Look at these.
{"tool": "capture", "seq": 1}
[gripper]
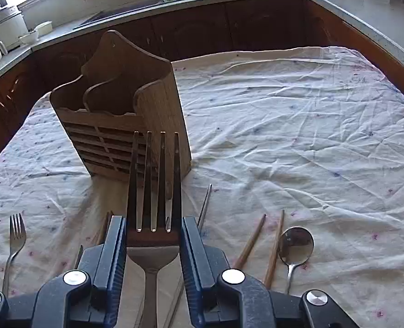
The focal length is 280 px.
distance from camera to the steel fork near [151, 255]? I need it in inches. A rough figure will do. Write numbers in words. four inches
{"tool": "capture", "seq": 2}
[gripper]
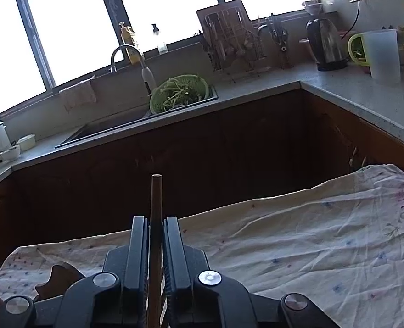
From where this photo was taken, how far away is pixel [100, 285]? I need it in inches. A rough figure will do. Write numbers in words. three inches
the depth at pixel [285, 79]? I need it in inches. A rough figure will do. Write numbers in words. forty-six inches
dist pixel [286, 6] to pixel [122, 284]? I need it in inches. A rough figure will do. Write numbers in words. seventy-seven inches
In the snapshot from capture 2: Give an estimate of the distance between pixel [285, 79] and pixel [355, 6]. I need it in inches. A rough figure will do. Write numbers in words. twenty-seven inches
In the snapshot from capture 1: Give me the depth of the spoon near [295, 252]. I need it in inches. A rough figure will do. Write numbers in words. ten inches
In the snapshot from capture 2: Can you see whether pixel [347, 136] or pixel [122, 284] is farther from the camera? pixel [347, 136]
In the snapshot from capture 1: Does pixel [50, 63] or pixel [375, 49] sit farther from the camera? pixel [50, 63]
